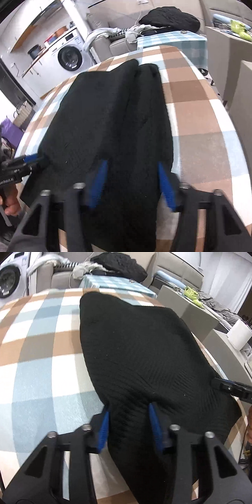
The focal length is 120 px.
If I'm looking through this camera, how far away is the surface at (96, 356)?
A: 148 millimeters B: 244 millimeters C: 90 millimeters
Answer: A
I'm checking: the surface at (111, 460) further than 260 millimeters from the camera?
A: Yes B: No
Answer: B
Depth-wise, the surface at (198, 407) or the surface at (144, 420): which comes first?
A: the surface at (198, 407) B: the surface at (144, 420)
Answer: B
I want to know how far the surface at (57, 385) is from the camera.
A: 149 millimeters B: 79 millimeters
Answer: A
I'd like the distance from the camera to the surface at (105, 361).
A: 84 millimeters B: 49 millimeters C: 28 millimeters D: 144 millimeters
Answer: D
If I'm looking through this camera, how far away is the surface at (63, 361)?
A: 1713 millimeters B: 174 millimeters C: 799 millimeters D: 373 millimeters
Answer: B
